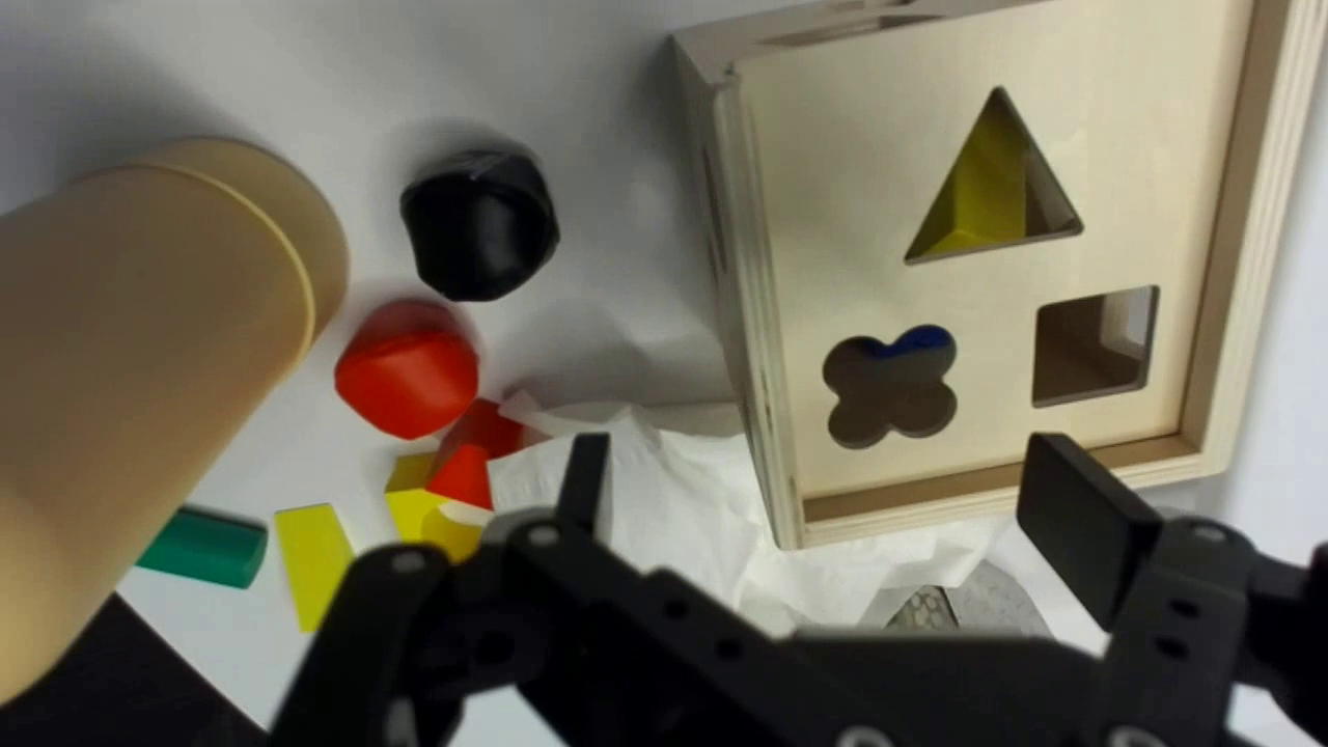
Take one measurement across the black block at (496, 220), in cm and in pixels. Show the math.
Actual size ~ 5.4 cm
Edges: (412, 245), (553, 204)
Apparent size = sqrt((553 - 412)**2 + (245 - 204)**2) = 147 px
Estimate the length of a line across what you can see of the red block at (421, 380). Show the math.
Actual size ~ 5.6 cm
Edges: (362, 321), (458, 417)
Apparent size = sqrt((458 - 362)**2 + (417 - 321)**2) = 136 px
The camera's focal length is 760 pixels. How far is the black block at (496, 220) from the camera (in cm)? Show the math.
Distance from the camera = focal length * actual size / apparent size = 760 * 5.4 / 147 = 27.9 cm
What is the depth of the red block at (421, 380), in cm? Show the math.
Distance from the camera = focal length * actual size / apparent size = 760 * 5.6 / 136 = 31.3 cm
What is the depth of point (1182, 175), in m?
0.197
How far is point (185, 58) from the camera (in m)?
0.281
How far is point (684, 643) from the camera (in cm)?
8.6
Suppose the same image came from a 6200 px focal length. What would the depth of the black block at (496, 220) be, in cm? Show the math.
Distance from the camera = focal length * actual size / apparent size = 6200 * 5.4 / 147 = 227.8 cm
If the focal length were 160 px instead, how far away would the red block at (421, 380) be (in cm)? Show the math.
Distance from the camera = focal length * actual size / apparent size = 160 * 5.6 / 136 = 6.6 cm
